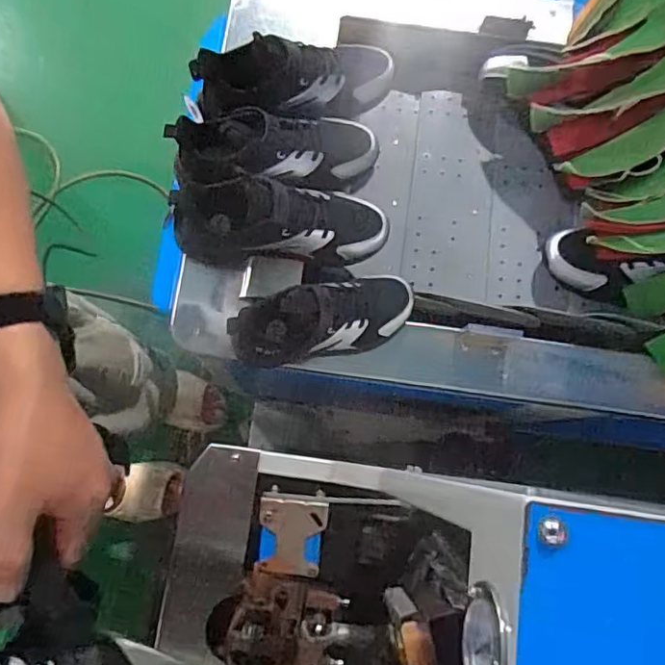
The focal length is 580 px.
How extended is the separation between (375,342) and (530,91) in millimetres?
429

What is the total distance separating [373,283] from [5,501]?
497mm

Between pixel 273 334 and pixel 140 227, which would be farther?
pixel 140 227

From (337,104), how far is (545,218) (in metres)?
0.347

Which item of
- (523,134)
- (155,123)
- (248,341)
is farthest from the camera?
(155,123)

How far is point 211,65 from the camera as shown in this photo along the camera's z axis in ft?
2.304

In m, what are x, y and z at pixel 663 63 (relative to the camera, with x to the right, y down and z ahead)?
(0.406, -0.331, 0.730)

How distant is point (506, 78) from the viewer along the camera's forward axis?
33.57 inches

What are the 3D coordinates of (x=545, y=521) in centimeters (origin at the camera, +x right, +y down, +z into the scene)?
(8.9, 7.9, 24.9)

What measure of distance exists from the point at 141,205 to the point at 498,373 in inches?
44.10

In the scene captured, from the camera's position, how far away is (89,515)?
381mm

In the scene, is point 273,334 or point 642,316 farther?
point 642,316

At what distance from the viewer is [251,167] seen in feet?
2.377

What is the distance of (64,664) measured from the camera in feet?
1.274

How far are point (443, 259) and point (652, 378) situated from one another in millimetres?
319

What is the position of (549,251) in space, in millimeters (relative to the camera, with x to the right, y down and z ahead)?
(304, -114, 830)

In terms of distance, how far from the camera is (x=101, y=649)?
0.400m

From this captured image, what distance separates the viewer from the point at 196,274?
81.8cm

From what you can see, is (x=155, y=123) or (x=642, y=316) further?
(x=155, y=123)

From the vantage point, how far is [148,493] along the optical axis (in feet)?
4.246

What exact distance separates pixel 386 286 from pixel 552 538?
524mm

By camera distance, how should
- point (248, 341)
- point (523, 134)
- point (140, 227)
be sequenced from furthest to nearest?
1. point (140, 227)
2. point (523, 134)
3. point (248, 341)

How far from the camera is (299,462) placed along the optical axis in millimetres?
672
